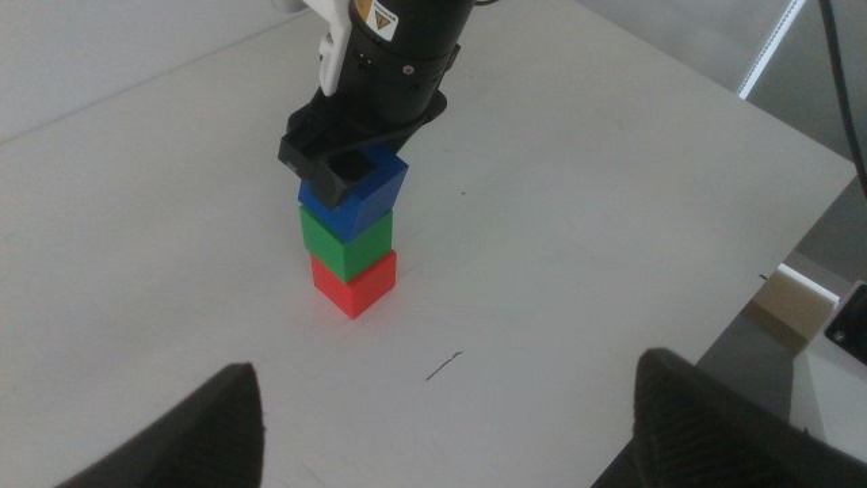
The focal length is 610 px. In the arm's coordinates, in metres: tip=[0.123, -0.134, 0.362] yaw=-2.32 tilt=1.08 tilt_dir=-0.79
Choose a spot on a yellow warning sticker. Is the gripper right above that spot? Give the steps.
Yellow warning sticker: at (381, 19)
Spot straight below the gripper: below the picture
Gap right in the picture ≈ -0.021 m
Gap up in the picture ≈ 0.205 m
Picture right, in the arm's axes = (cos(yaw), sin(yaw)) = (cos(-2.32), sin(-2.32)) = (-0.681, -0.732)
Picture up, in the arm's axes = (-sin(yaw), cos(yaw)) = (0.732, -0.681)
Move = gap right · picture right + gap up · picture up = -0.021 · (-0.681, -0.732) + 0.205 · (0.732, -0.681) = (0.164, -0.124) m
Goal = tip + move = (0.123, -0.134) + (0.164, -0.124) = (0.287, -0.258) m
Length of the move = √(0.164² + (-0.124)²) = 0.206 m
Lined up (within 0.02 m)? 0.206 ≥ 0.02, so no
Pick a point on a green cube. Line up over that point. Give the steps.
Green cube: at (347, 258)
Spot straight below the gripper: below the picture
Gap right in the picture ≈ -0.054 m
Gap up in the picture ≈ 0.234 m
Picture right, in the arm's axes = (cos(yaw), sin(yaw)) = (cos(-2.32), sin(-2.32)) = (-0.681, -0.732)
Picture up, in the arm's axes = (-sin(yaw), cos(yaw)) = (0.732, -0.681)
Move = gap right · picture right + gap up · picture up = -0.054 · (-0.681, -0.732) + 0.234 · (0.732, -0.681) = (0.208, -0.120) m
Goal = tip + move = (0.123, -0.134) + (0.208, -0.120) = (0.331, -0.254) m
Length of the move = √(0.208² + (-0.120)²) = 0.240 m
Lined up already (within 0.02 m)? 0.240 ≥ 0.02, so no
